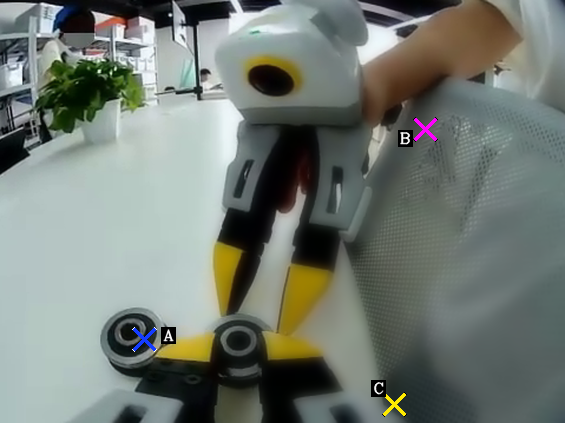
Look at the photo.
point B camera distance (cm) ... 19.3
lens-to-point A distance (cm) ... 10.6
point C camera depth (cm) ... 10.7
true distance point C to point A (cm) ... 15.5
